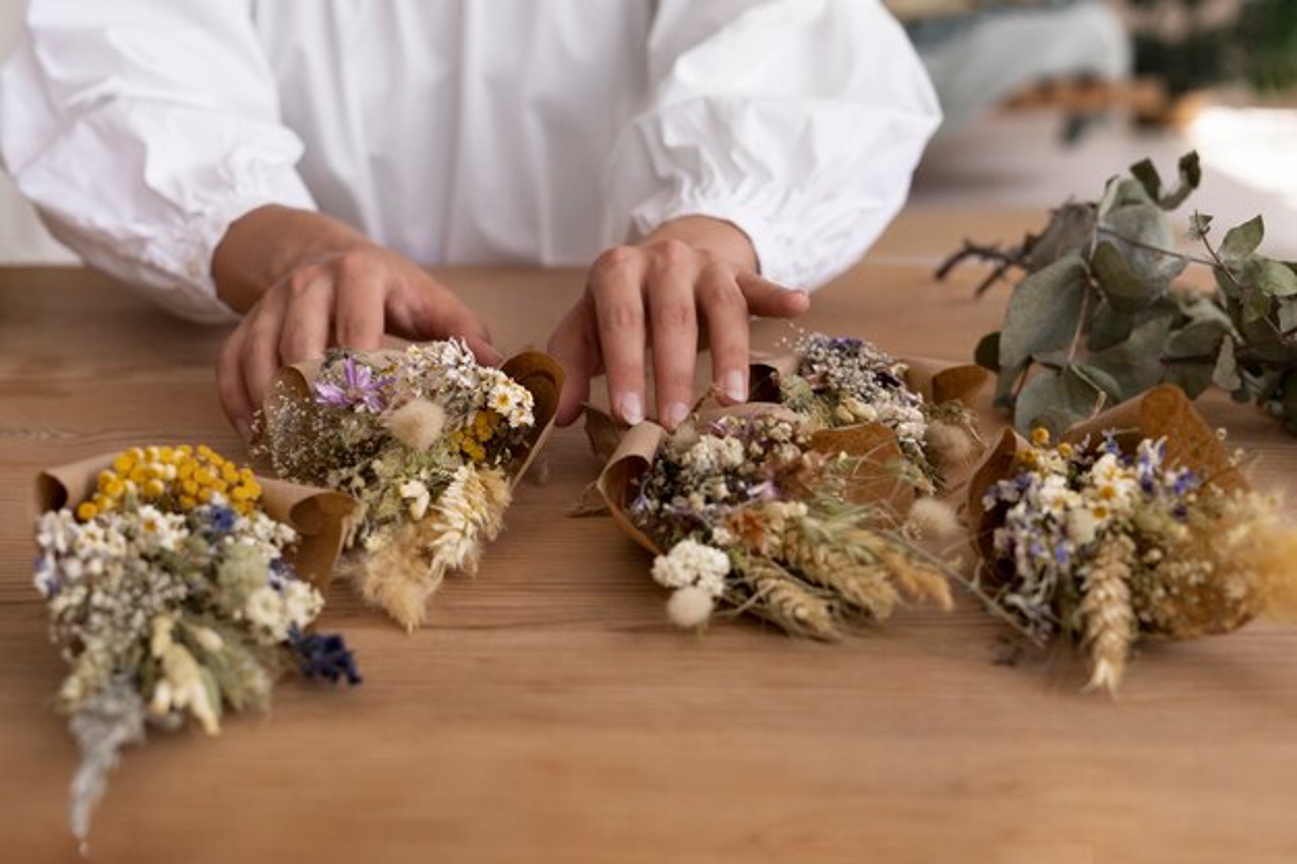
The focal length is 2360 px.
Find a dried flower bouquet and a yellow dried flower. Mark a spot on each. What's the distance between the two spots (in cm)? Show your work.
Dried flower bouquet: at (177, 595), depth ≈ 96.1 cm
Yellow dried flower: at (173, 479), depth ≈ 102.2 cm
Offset in the image plane ≈ 4.8 cm
Depth offset = 102.2 − 96.1 = 6.1 cm
Straight-line distance = √(offset in the image plane² + depth offset²) = √(4.8² + 6.1²) = 7.8 cm
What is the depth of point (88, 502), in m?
1.005
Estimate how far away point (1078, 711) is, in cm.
97.1
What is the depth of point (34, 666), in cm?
100.1
